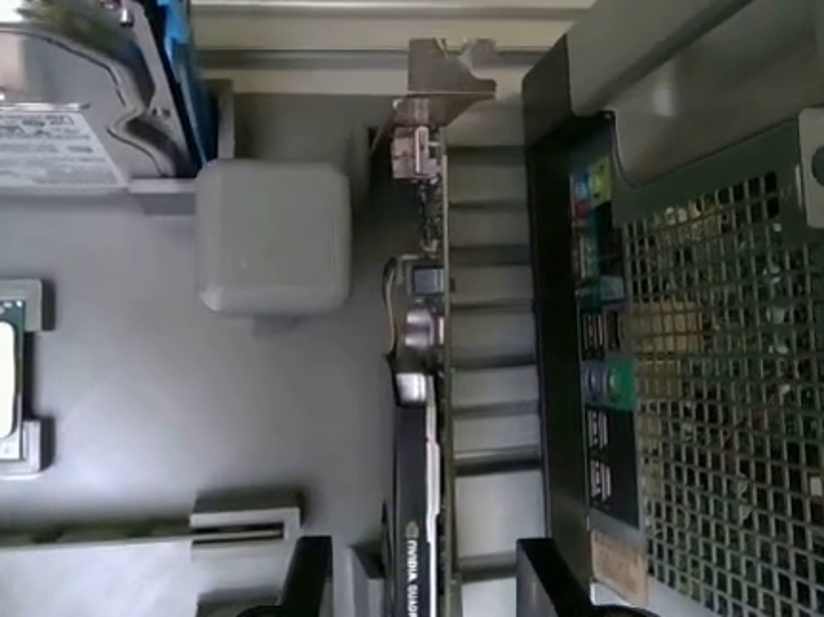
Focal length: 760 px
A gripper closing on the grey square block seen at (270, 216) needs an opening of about 2.8 cm.
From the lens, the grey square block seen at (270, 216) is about 14.0 cm away.
